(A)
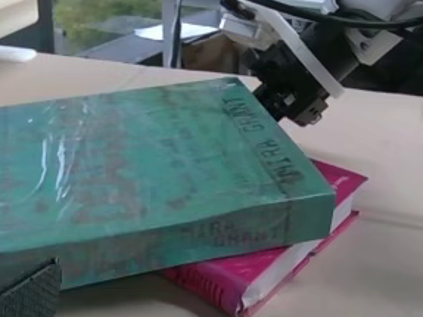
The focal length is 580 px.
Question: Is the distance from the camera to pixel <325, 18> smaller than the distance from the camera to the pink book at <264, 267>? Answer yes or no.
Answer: No

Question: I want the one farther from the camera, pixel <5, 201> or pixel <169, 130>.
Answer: Pixel <169, 130>

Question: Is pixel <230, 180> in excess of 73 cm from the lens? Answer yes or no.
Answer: No

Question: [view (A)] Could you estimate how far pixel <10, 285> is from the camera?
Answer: Approx. 7.9 cm

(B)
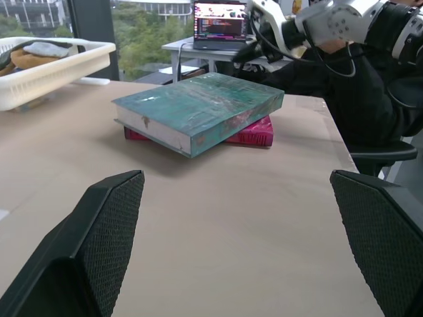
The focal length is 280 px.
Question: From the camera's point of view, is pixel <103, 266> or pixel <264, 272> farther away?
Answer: Pixel <264, 272>

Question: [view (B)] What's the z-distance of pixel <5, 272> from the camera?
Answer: Approx. 22.2 cm

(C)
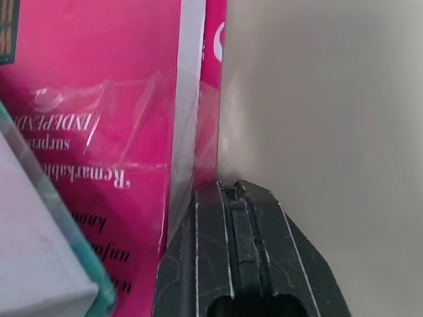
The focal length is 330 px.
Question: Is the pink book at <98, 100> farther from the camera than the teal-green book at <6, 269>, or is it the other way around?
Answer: The pink book

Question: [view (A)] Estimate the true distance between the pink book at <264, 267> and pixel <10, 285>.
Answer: Approx. 23.7 cm

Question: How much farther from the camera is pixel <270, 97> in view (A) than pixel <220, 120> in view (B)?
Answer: 6.8 cm

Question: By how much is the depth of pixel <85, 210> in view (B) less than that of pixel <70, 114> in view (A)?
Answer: 34.4 cm

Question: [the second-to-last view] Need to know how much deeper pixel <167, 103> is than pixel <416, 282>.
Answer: Approx. 35.7 cm

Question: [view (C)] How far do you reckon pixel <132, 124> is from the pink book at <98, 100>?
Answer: Approx. 1.3 cm

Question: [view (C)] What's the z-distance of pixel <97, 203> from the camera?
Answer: Approx. 8.7 cm

